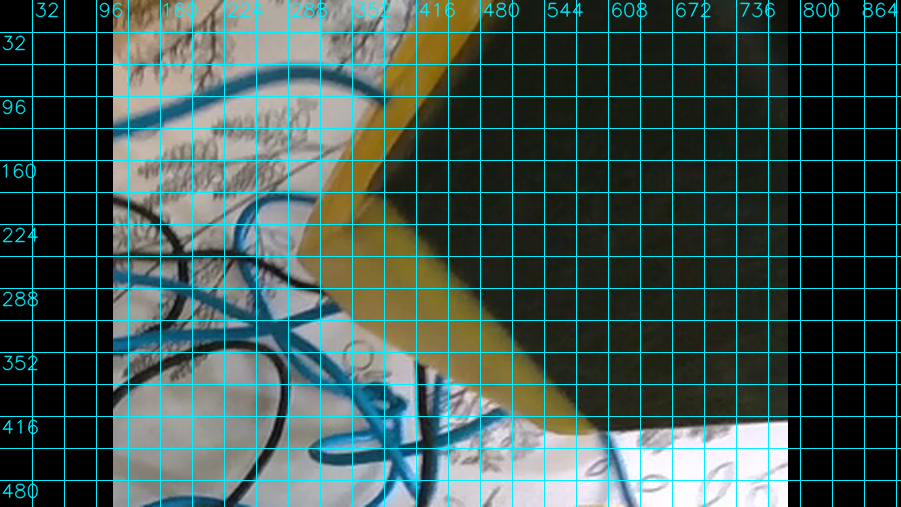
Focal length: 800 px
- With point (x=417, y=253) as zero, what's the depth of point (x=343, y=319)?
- The front-to-back separation from point (x=417, y=253) back to point (x=343, y=319) is 0.077 m.
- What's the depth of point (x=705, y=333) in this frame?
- The estimated depth of point (x=705, y=333) from the camera is 0.072 m.
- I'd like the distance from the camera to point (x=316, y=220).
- The range from the camera to point (x=316, y=220) is 0.094 m.
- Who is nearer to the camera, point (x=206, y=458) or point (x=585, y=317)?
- Point (x=206, y=458) and point (x=585, y=317) differ in depth, and the closer of them is point (x=585, y=317).
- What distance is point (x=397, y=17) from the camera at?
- From the viewpoint of this photo, point (x=397, y=17) is 0.170 m away.
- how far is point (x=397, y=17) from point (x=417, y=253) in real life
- A string stretched from point (x=417, y=253) to point (x=397, y=17) would measure 0.111 m.
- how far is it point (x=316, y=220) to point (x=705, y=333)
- Between point (x=316, y=220) and point (x=705, y=333), the distance is 0.045 m.
